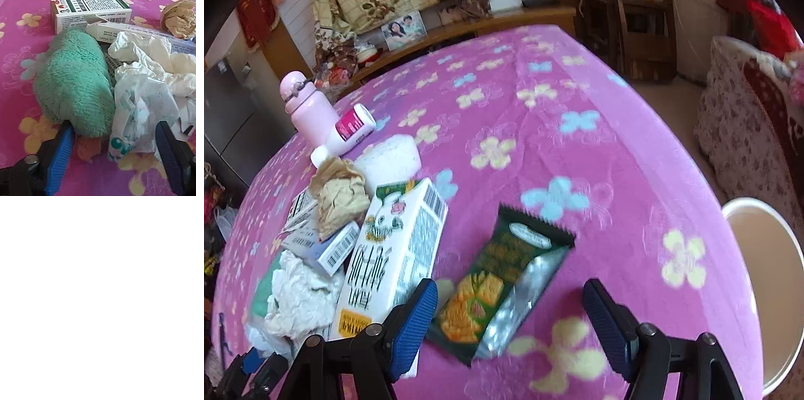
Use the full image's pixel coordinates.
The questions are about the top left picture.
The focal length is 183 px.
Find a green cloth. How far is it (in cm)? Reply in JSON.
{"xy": [73, 80], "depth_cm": 11.6}
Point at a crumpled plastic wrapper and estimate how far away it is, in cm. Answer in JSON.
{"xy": [141, 113], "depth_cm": 11.9}
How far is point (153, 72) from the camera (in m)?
0.135
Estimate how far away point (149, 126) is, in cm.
12.3
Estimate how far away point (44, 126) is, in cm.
13.9
